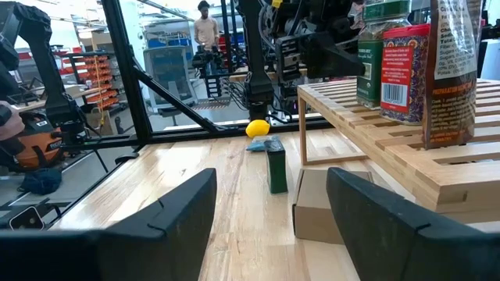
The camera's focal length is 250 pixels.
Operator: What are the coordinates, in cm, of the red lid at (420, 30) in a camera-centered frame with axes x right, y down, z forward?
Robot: (13.0, -8.5, 19.1)
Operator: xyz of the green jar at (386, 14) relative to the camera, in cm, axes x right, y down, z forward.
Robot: (12.9, -12.1, 23.9)
